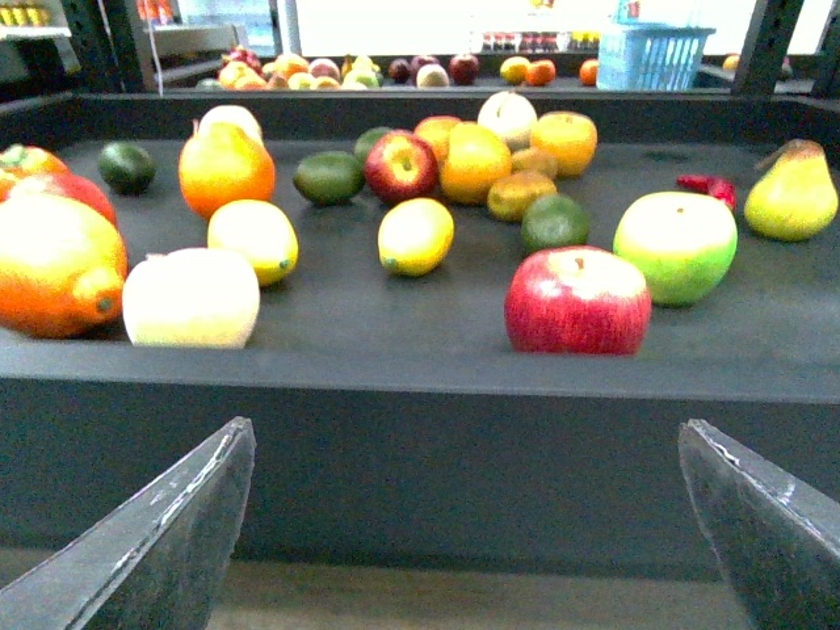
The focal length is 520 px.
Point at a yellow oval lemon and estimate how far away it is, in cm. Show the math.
Position in the image: (416, 235)
Edge pixels: (377, 238), (453, 238)
Size in the image = 453 − 377 = 76 px
True size ≈ 6.5 cm
Depth = focal length × true size / size in the image = 520 × 6.5 / 76 = 44.5 cm
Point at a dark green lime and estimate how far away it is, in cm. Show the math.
Position in the image: (555, 223)
Edge pixels: (522, 227), (587, 214)
Size in the image = √((587 − 522)² + (227 − 214)²) = 66 px
True size ≈ 5.9 cm
Depth = focal length × true size / size in the image = 520 × 5.9 / 66 = 46.5 cm
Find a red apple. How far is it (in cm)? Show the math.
Position in the image: (578, 301)
Edge pixels: (505, 300), (651, 300)
Size in the image = 651 − 505 = 146 px
True size ≈ 8.1 cm
Depth = focal length × true size / size in the image = 520 × 8.1 / 146 = 28.8 cm
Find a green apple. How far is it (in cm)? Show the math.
Position in the image: (676, 246)
Edge pixels: (644, 196), (715, 285)
Size in the image = √((715 − 644)² + (285 − 196)²) = 114 px
True size ≈ 8.4 cm
Depth = focal length × true size / size in the image = 520 × 8.4 / 114 = 38.3 cm
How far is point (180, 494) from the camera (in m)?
0.075
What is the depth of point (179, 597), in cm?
7.5
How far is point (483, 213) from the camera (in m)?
0.560
